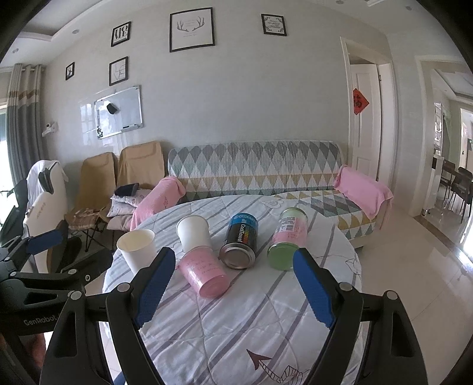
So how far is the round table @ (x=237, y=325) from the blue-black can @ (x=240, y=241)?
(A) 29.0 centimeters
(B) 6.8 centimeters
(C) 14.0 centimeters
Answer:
C
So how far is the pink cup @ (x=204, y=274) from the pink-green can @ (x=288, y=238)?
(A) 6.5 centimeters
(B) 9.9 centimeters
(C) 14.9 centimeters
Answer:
C
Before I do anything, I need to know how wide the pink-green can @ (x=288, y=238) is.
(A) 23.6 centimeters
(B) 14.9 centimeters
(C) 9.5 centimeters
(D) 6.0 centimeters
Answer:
D
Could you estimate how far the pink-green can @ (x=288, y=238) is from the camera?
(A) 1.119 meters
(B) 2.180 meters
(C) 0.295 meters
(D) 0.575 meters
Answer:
C
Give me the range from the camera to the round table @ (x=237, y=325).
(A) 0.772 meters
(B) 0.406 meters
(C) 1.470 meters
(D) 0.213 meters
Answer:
D
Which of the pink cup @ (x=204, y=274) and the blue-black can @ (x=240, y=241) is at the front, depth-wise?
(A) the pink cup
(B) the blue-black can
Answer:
A
